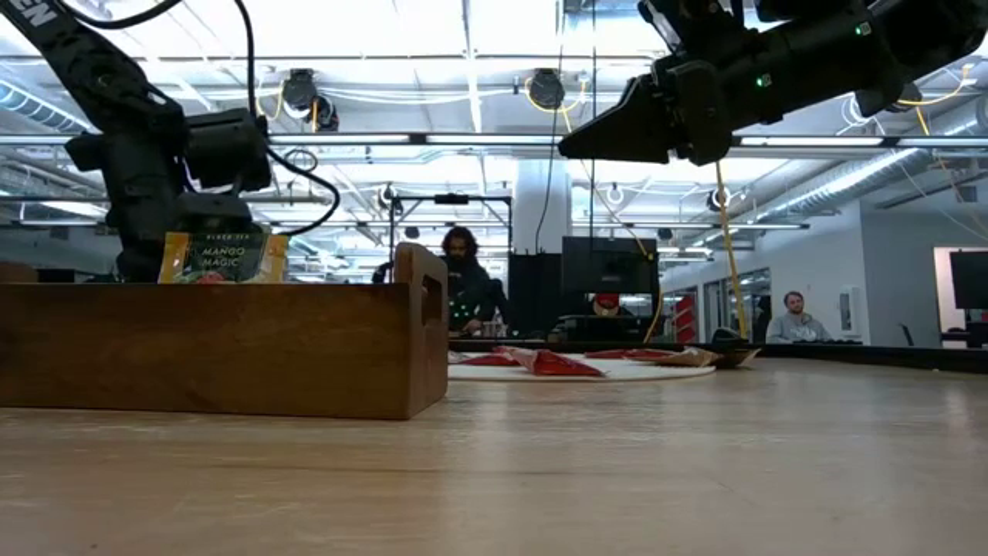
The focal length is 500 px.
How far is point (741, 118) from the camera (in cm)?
33.3
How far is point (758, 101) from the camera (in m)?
0.323
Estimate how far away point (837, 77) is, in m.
0.311
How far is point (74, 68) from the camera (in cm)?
40.7
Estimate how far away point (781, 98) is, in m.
0.321
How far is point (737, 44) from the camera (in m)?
0.323
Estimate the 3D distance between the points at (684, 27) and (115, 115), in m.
0.450
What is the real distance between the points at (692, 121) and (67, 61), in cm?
47.9
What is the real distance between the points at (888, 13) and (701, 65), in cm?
17.2
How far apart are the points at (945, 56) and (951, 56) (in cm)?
0.5
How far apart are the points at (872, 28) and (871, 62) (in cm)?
1.9
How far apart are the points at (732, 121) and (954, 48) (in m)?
0.138
